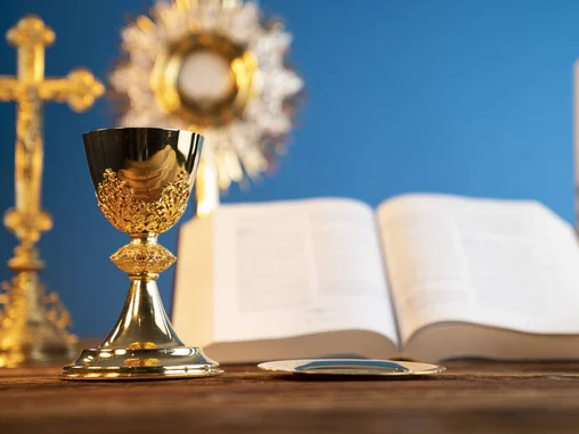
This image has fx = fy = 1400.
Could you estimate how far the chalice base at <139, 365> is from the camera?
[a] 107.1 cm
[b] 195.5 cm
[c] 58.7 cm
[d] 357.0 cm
a

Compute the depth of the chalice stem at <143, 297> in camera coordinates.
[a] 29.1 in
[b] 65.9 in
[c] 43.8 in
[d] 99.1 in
c

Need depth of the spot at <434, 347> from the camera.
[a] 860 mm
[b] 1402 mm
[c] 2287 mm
b

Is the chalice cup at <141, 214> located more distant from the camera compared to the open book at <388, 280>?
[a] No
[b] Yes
a

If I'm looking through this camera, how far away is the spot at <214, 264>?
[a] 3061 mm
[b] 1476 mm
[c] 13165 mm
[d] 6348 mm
b

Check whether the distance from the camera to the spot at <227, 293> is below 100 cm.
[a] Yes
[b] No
b

